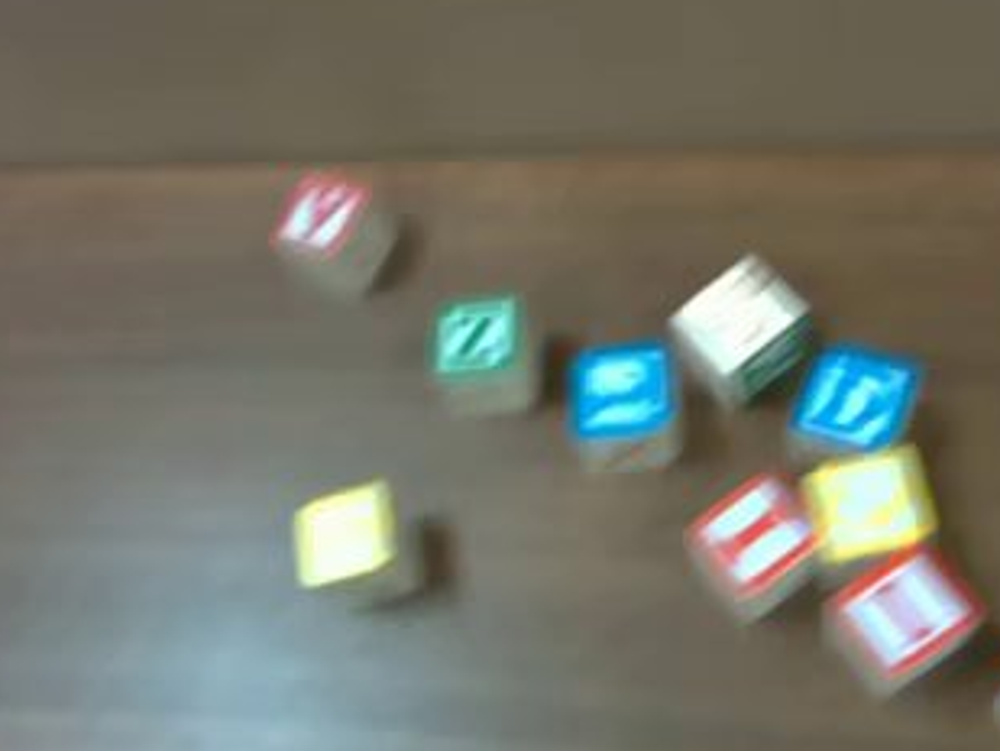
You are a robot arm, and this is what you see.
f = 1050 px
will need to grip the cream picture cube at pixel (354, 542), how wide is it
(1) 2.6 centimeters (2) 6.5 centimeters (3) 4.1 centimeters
3
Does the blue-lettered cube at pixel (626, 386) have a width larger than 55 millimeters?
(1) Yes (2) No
2
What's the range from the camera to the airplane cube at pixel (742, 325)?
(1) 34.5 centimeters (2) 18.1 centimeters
1
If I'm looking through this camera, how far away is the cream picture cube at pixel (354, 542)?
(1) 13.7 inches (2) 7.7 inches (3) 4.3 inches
1
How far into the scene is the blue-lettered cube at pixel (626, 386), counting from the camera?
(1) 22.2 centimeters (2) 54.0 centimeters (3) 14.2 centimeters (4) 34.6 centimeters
4
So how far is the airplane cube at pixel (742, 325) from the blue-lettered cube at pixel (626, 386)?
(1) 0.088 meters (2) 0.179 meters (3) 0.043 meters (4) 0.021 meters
3
